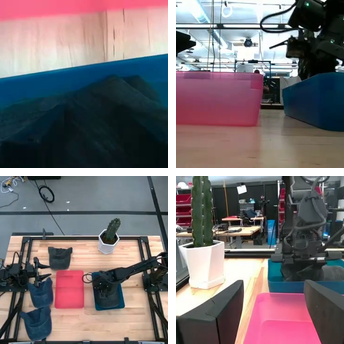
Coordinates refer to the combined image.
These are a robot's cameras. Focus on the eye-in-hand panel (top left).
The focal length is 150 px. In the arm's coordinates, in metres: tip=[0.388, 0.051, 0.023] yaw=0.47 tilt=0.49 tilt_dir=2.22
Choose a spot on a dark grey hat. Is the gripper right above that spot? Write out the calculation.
Dark grey hat: pixel (107, 116)
Spot straight below the gripper: (92, 109)
Offset right in the picture ≈ 0.012 m
Offset up in the picture ≈ -0.006 m
Picture right, in the arm's axes = (cos(yaw), sin(yaw)) = (cos(0.47), sin(0.47)) = (0.892, 0.453)
Picture up, in the arm's axes = (-sin(yaw), cos(yaw)) = (-0.453, 0.892)
Move = offset right · picture right + offset up · picture up = 0.012 · (0.892, 0.453) + (-0.006) · (-0.453, 0.892) = (0.013, 0.000) m
Goal = tip + move = (0.388, 0.051) + (0.013, 0.000) = (0.401, 0.051) m
Distance to move = √(0.013² + 0.000²) = 0.013 m
Lined up (within 0.02 m)? 0.013 < 0.02, so yes
